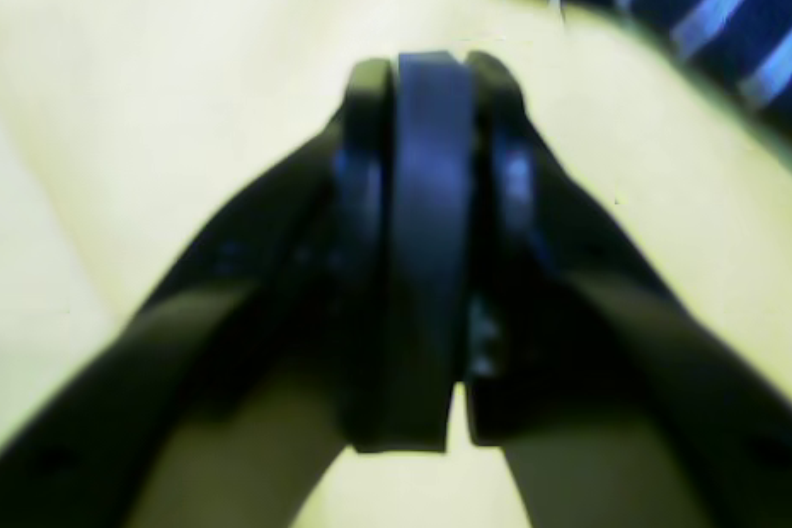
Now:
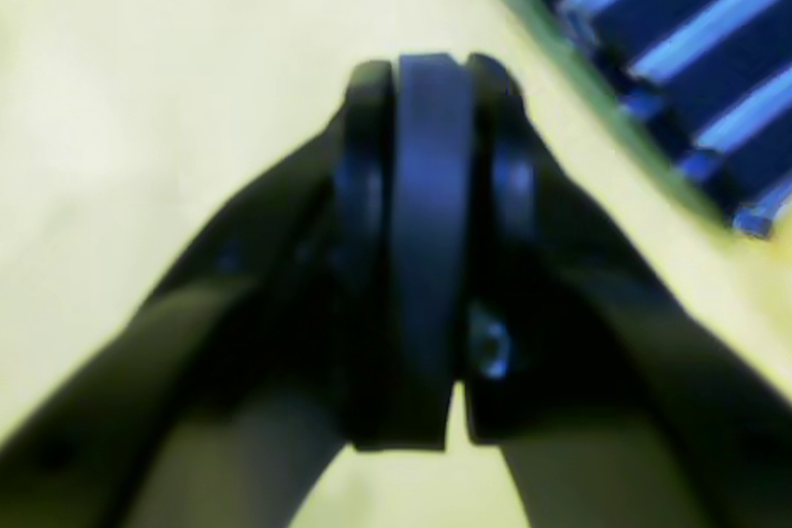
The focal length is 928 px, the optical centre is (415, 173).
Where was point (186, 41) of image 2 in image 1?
hidden
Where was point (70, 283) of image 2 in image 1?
[450, 477]
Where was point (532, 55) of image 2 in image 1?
out of view
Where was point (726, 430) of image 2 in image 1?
on the gripper
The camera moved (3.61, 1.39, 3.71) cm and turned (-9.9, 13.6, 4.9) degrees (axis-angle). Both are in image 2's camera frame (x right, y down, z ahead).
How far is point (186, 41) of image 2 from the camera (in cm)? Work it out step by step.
Same point in image 1: hidden, so can't triangulate
Depth by eye ≈ 24.3 cm
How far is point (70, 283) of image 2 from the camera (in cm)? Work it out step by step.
Same point in image 1: (450, 477)
Lens distortion: small
With the camera's turn undone = (450, 477) rotated by (9.9, -13.6, -4.9) degrees = (249, 316)
Parallax in x = 249 − 70 = 179 px
Pixels from centre = 249 − 415 = -166 px
Depth = (focal length × move right − pixels from centre × move ahead) / parallax = (928 × 3.61 − (-166) × 3.71) / 179 = (3350.08 − (-615.86)) / 179 = 3965.94 / 179 = 22.2 cm
